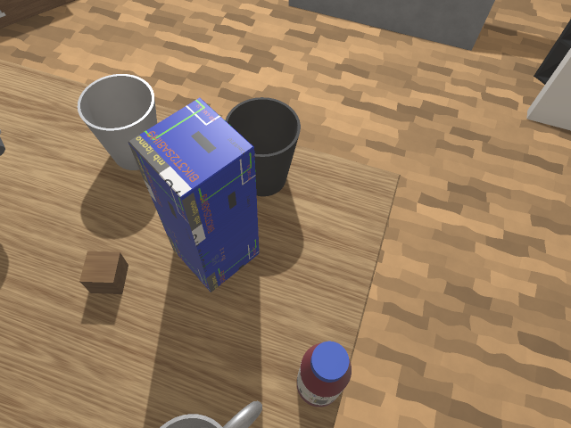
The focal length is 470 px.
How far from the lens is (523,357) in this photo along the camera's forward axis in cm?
112.5

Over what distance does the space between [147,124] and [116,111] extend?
0.08 metres

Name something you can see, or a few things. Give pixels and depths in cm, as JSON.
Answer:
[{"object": "box", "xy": [202, 190], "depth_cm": 35.2}, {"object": "block", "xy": [104, 272], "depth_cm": 48.3}, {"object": "cup", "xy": [118, 111], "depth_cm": 57.6}, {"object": "bottle", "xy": [323, 374], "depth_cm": 37.1}]

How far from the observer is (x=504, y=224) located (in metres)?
1.30

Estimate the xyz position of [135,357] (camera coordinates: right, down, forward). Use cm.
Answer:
(-15.2, 14.5, 47.5)

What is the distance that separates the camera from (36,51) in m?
1.58

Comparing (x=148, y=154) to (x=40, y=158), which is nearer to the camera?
(x=148, y=154)

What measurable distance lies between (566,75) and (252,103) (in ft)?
3.87

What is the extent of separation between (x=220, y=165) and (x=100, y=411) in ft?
0.91

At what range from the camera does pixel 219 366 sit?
473 mm

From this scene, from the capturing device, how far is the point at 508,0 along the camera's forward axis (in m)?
1.79

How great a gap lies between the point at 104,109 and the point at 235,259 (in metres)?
0.25

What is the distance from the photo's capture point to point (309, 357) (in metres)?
0.40

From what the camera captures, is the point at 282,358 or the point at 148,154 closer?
the point at 148,154

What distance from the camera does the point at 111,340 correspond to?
483 mm

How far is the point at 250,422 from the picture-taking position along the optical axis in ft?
1.39

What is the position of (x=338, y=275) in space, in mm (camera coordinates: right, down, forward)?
(59, 68, 526)

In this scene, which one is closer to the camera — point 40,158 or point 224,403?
point 224,403
